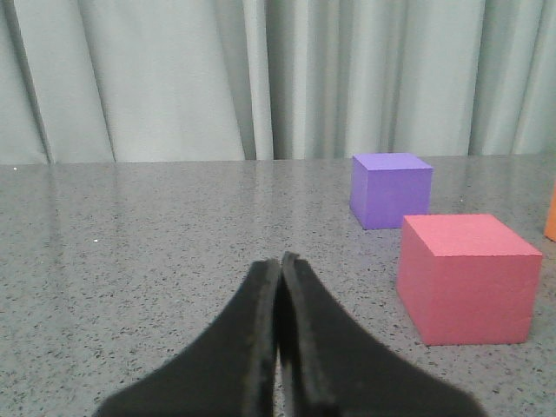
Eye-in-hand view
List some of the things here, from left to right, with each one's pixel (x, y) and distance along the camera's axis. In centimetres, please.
- purple block: [386, 188]; 39.4 cm
- red block: [463, 279]; 23.7 cm

